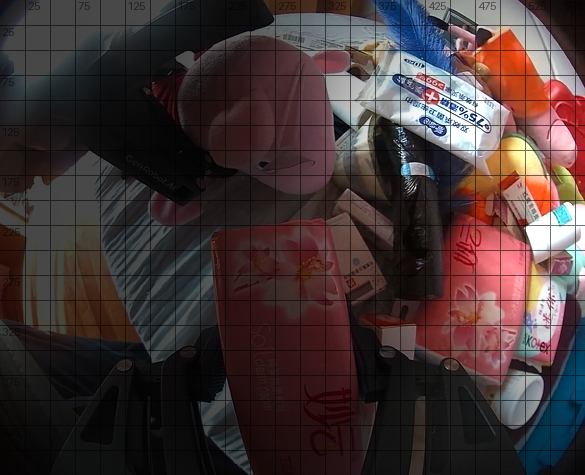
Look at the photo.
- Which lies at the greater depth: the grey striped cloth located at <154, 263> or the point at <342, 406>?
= grey striped cloth located at <154, 263>
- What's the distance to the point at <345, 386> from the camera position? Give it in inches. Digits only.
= 2.8
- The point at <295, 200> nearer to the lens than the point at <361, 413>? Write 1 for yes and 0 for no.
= 0
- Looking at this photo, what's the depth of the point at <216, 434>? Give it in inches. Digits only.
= 5.3
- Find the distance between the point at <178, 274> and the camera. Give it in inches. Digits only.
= 6.8
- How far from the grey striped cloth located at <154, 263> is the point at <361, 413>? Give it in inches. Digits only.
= 7.5
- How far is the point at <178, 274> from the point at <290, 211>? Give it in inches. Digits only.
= 4.2
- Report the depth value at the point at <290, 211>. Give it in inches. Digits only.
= 7.3
